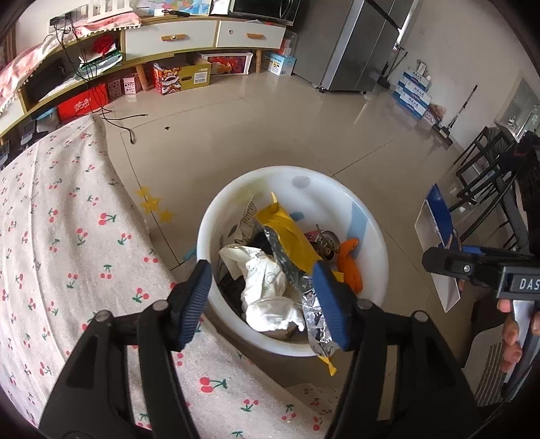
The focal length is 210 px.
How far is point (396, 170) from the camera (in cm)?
89.6
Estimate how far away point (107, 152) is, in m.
0.20
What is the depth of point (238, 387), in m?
0.10
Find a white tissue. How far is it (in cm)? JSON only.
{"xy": [269, 311], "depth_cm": 14.6}
